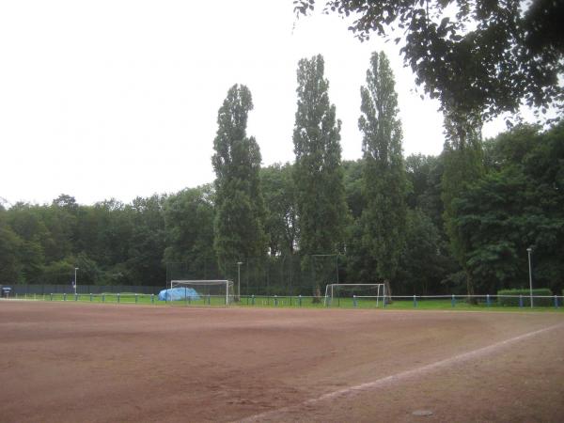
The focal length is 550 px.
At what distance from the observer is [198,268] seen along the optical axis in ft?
159

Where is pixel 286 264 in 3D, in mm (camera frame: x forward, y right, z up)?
(43656, 336, -4218)

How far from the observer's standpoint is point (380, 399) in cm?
759

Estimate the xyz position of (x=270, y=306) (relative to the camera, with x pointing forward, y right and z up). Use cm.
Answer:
(4000, -85, -694)

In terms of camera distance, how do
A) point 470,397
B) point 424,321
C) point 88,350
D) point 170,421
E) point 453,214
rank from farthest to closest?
point 453,214, point 424,321, point 88,350, point 470,397, point 170,421

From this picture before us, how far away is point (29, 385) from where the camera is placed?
27.9 feet

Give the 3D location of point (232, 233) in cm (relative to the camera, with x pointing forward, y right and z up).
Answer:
(4800, -431, -193)

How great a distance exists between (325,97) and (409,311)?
2467 cm

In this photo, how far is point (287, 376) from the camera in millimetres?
9586

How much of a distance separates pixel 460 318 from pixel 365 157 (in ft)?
77.7

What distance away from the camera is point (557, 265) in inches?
1523

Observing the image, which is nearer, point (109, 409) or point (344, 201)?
point (109, 409)

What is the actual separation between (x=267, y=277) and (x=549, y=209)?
2191 centimetres

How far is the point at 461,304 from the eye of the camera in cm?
4147

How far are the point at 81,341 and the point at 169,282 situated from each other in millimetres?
35427

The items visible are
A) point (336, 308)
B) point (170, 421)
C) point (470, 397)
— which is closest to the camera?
point (170, 421)

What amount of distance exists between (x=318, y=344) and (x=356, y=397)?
664 centimetres

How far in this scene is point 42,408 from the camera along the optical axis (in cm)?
707

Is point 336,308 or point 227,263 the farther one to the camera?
point 227,263

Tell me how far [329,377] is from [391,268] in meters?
35.5

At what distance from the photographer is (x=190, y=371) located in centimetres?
992

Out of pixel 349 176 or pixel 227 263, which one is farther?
pixel 349 176

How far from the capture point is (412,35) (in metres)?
7.84
